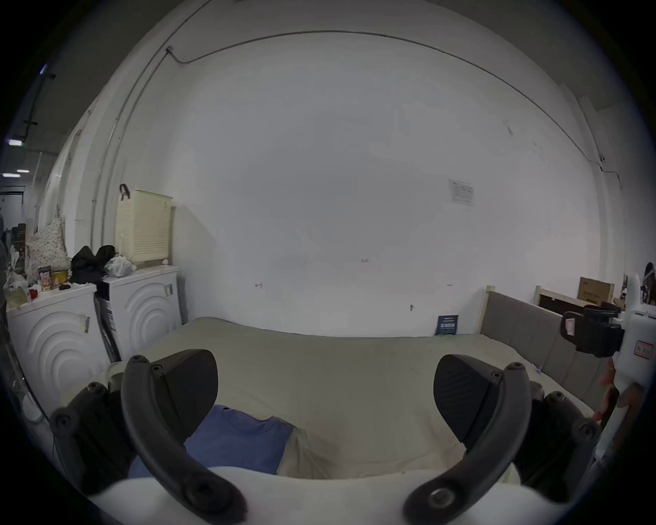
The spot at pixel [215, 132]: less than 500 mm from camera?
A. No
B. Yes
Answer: A
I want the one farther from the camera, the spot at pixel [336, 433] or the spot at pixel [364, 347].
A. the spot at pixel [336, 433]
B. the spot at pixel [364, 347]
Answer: B
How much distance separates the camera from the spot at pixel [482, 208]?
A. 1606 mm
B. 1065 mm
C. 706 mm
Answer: B
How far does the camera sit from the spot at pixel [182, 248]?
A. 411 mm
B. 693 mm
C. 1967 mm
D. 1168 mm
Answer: D
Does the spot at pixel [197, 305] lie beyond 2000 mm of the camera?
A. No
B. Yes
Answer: A
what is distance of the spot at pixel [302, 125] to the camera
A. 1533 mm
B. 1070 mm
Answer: B
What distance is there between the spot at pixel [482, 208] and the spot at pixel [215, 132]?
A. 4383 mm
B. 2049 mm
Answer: B
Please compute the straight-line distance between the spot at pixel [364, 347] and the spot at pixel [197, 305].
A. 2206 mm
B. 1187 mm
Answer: B
